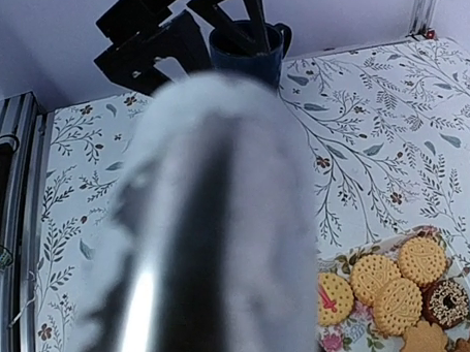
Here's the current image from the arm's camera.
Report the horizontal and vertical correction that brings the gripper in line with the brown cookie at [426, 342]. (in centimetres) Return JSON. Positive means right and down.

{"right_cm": 17.4, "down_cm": 15.1}

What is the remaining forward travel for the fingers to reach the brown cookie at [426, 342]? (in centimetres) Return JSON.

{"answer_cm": 5.1}

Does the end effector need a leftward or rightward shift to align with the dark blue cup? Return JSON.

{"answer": "right"}

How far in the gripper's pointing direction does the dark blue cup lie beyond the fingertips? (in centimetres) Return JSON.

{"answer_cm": 31.9}

